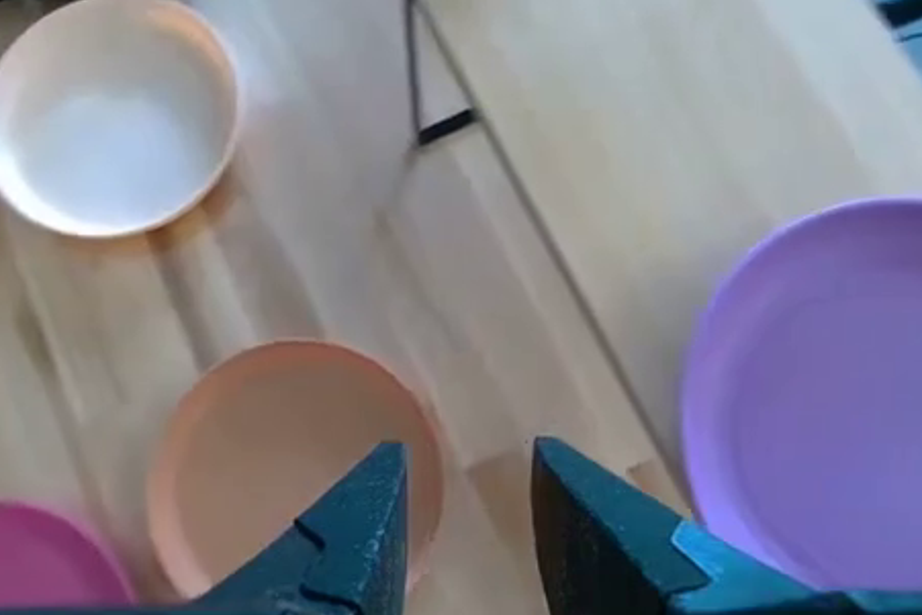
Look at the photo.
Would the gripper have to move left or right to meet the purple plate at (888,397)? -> Relative to the end effector, the purple plate at (888,397) falls on the right.
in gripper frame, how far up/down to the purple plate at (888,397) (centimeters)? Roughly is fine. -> The up/down offset of the purple plate at (888,397) from the tool axis, in the gripper's own frame, is 6 cm down.
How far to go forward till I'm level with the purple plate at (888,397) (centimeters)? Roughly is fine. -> Along where the gripper points, the separation between its tips and the purple plate at (888,397) is 16 cm.
